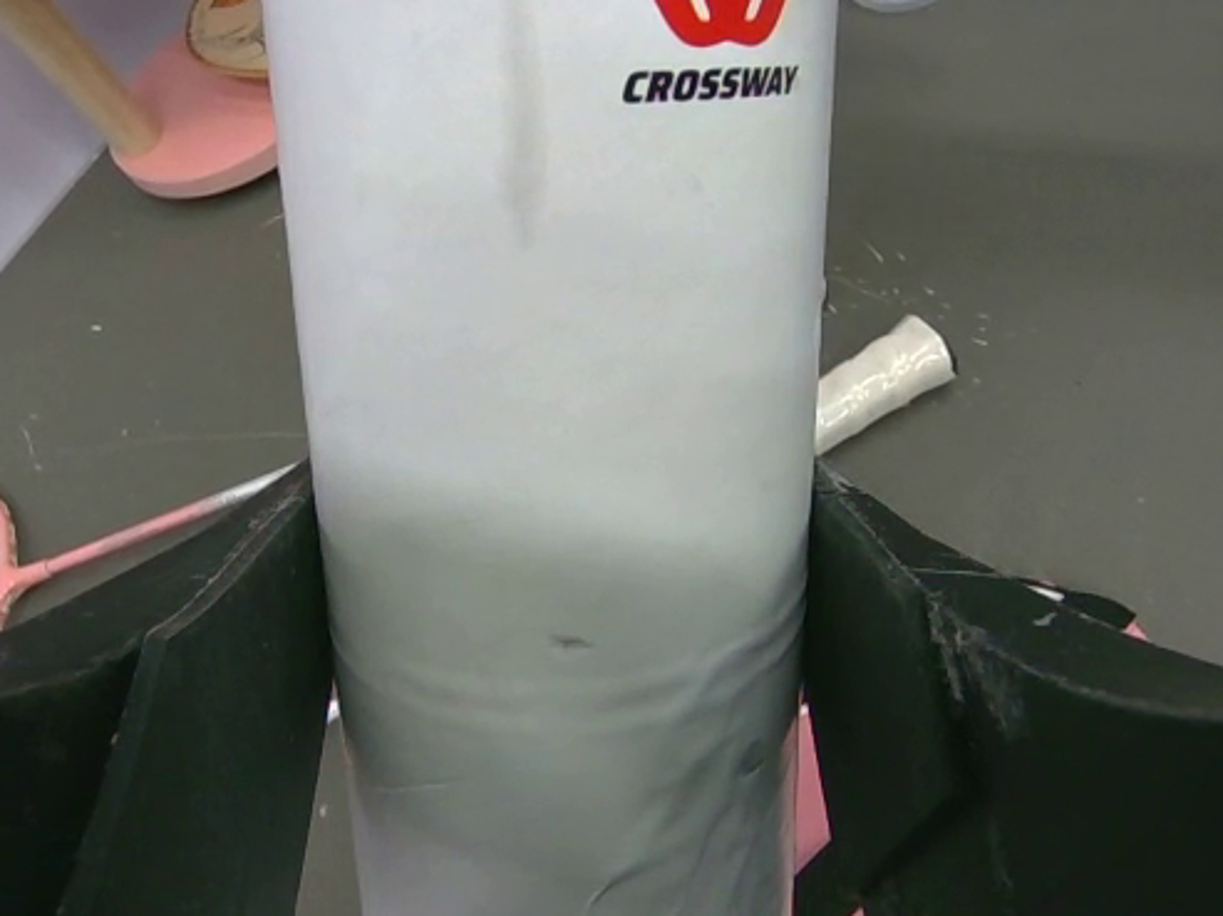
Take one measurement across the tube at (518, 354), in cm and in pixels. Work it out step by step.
Real span ~ 5.5 cm
Endpoints: (301, 354), (817, 354)
Apparent span = 817 - 301 = 516 px
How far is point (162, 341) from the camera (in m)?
0.550
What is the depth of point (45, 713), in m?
0.062
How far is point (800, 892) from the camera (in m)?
0.304
